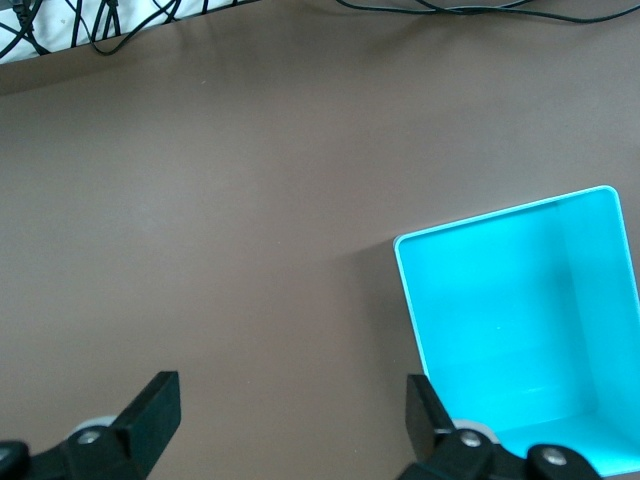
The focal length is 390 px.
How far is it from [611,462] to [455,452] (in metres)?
0.494

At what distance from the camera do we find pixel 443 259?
0.521m

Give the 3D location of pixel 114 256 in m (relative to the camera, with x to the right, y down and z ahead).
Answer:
(-0.294, 0.021, 0.544)

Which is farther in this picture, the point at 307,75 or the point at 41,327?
the point at 41,327

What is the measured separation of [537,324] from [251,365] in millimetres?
397

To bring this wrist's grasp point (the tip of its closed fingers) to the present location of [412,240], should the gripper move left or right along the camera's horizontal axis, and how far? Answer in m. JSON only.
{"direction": "right", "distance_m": 0.132}

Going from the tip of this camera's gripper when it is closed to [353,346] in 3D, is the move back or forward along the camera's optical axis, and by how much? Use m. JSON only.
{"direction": "forward", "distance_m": 0.371}

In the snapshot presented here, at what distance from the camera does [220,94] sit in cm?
52.1

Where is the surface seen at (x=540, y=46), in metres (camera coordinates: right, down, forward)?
(0.282, -0.252, 0.495)

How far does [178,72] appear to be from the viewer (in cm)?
52.1

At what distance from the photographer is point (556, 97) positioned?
19.61 inches

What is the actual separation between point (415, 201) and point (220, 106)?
29.2 centimetres

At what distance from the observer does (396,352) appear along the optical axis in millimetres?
532

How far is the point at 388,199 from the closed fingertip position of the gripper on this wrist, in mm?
386

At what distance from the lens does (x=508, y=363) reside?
1.723 ft

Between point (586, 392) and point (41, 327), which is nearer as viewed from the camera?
point (586, 392)

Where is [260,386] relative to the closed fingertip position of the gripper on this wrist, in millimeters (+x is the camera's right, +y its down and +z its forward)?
(-77, 145, 382)

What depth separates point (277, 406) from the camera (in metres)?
0.547

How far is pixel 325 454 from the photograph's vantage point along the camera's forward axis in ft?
1.799

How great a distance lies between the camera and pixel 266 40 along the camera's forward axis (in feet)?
1.681

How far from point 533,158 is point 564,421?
0.358 meters

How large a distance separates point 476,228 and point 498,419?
26.7 cm

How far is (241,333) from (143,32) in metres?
0.433

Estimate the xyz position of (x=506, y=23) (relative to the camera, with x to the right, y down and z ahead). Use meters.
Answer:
(0.238, -0.282, 0.495)
